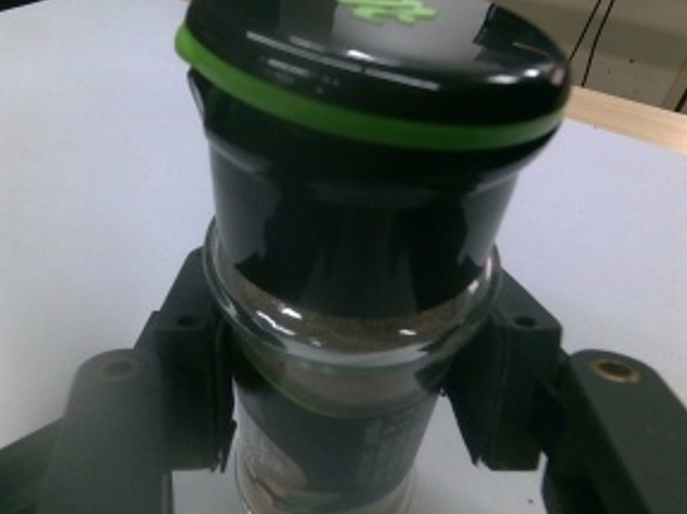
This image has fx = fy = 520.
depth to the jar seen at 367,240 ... 6 centimetres
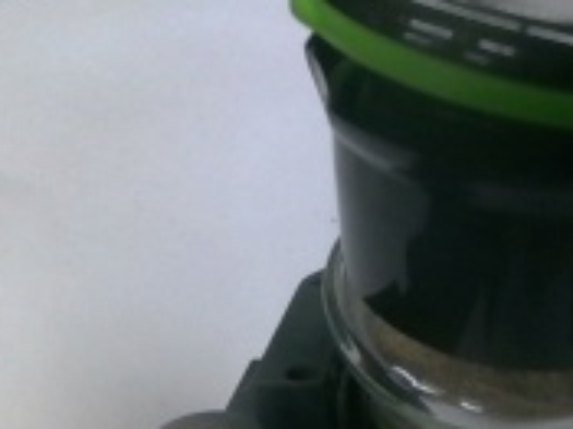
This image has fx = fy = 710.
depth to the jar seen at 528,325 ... 5 centimetres
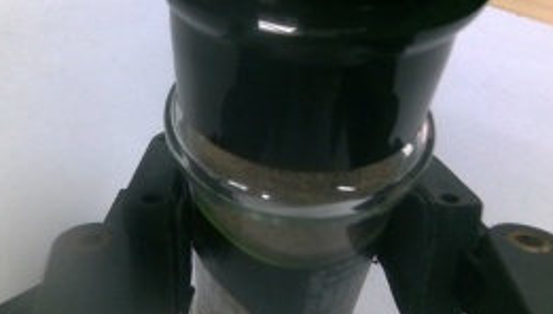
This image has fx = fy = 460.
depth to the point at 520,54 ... 24 centimetres
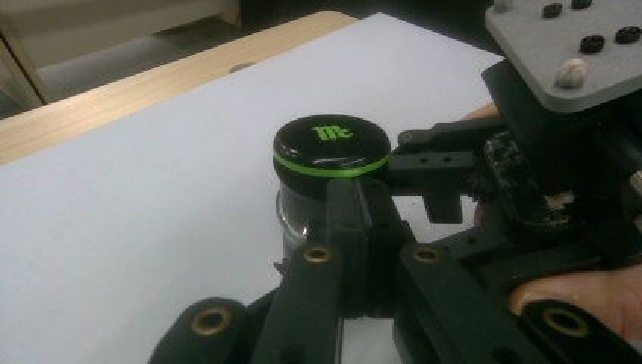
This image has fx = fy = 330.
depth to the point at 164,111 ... 30 centimetres
